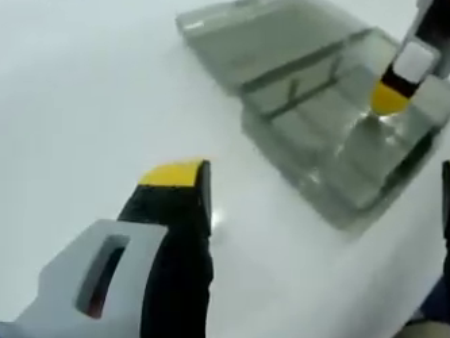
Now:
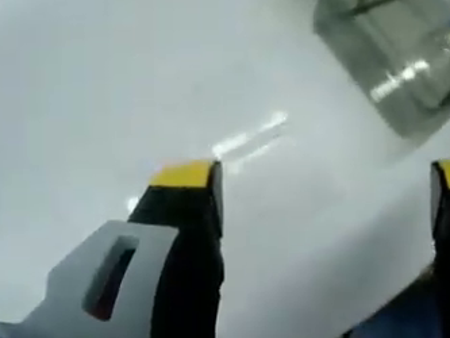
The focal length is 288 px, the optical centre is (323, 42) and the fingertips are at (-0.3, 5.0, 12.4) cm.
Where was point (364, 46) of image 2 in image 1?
[296, 143]
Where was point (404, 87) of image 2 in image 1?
[341, 179]
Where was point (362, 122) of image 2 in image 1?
[301, 220]
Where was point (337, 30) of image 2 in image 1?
[267, 130]
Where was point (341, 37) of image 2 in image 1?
[271, 137]
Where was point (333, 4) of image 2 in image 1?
[260, 105]
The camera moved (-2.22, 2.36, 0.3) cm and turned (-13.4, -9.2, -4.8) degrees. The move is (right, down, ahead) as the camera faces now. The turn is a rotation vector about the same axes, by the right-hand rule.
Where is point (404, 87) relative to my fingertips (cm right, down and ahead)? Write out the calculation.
Same point in image 1: (341, 179)
Lens distortion: too large to triangulate
Depth by eye ≈ 16.2 cm
Right of the camera ≈ 4.8 cm
Down from the camera ≈ 2.6 cm
From the fingertips = (right, down, depth) - fingertips = (4.8, 2.6, 16.2) - (-0.3, 5.0, 12.4) = (5.1, -2.4, 3.8) cm
If I closed now, would that point be between the fingertips? no
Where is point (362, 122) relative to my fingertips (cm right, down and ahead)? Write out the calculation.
Same point in image 1: (301, 220)
Lens distortion: too large to triangulate
Depth by eye ≈ 18.8 cm
Right of the camera ≈ 2.7 cm
Down from the camera ≈ 5.4 cm
From the fingertips = (right, down, depth) - fingertips = (2.7, 5.4, 18.8) - (-0.3, 5.0, 12.4) = (3.0, 0.4, 6.4) cm
If I closed now, would that point be between the fingertips? no
